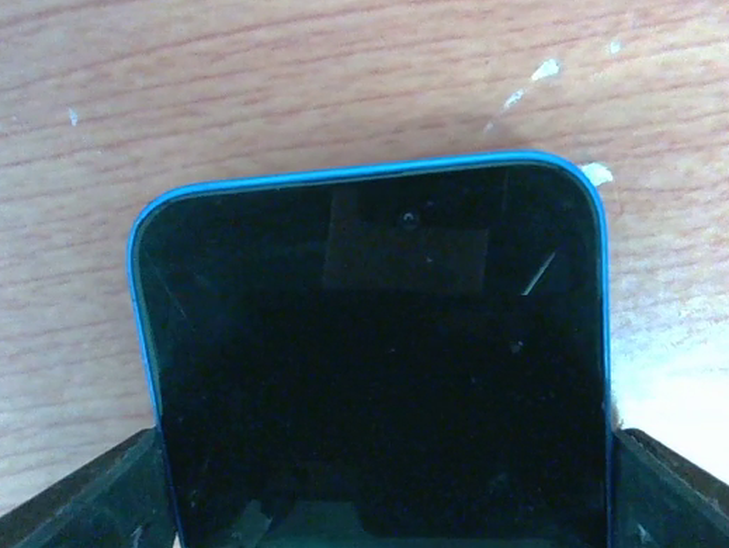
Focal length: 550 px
Camera distance of pixel (722,40)? 3.2 in.
Work out how far pixel (183,242) is from the camera's viewpoint. 3.2 in.
Straight-line distance, pixel (188,432) to pixel (183,242)? 1.2 in.
Between pixel (371,180) and pixel (61,335), what's the distance? 2.4 in.
Checking: how far is pixel (371,180) from my camera right now? 3.1 in.
How far would I have to move to get from pixel (705,120) to pixel (722,40) in a straight line? 0.5 in.
